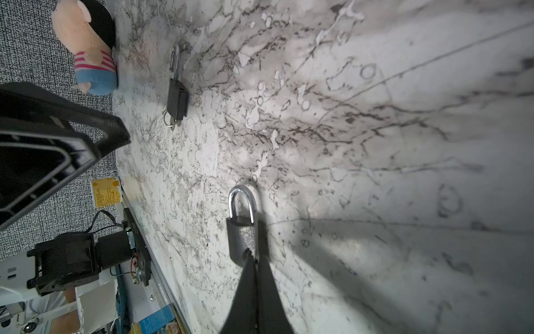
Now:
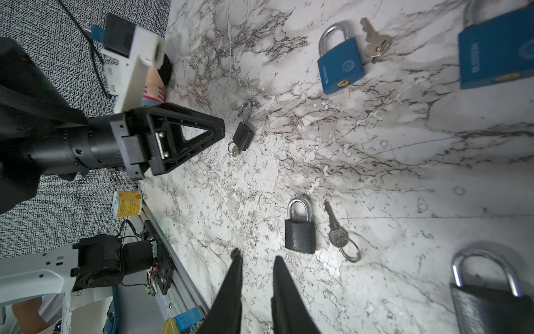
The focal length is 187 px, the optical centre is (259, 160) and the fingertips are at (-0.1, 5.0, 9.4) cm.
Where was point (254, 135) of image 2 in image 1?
[189, 96]
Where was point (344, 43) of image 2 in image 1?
out of view
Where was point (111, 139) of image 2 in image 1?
out of view
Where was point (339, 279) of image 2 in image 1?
[300, 310]
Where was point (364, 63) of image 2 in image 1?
out of view
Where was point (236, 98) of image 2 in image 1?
[168, 45]
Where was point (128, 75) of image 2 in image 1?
out of view
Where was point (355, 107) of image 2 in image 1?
[312, 8]
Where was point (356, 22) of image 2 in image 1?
out of view
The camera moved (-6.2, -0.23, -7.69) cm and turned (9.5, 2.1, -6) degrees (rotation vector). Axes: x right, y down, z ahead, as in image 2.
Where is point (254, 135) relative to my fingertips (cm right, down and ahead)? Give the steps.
Same point in image 1: (189, 96)
Lens distortion: small
Corrected for the turn = (189, 96) rotated by (-9.5, -2.1, 6) degrees = (190, 121)
Parallax in x = 190 − 254 = -64 px
Pixels from centre = 190 − 259 = -69 px
Depth = (focal length × move right − pixels from centre × move ahead) ÷ parallax = (187 × (-6.2) − (-69) × (-7.69)) ÷ (-64) = (-1159.4 − 530.61) ÷ (-64) = -1690.01 ÷ (-64) = 26.4 cm
Right of the camera ≈ -0.8 cm
Down from the camera ≈ -3.2 cm
Offset = (right, down, depth) − fingertips = (-0.8, -3.2, 26.4) − (-0.1, 5.0, 9.4) = (-0.7, -8.2, 17.0) cm
Would the fingertips close on that exact spot? no
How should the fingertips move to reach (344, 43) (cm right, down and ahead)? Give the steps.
Same point in image 1: out of view, so can't triangulate
Depth by eye ≈ 17.3 cm
Right of the camera ≈ 7.9 cm
Down from the camera ≈ -10.2 cm
Offset = (right, down, depth) − fingertips = (7.9, -10.2, 17.3) − (-0.1, 5.0, 9.4) = (8.0, -15.2, 7.9) cm
Would the fingertips close on that exact spot? no
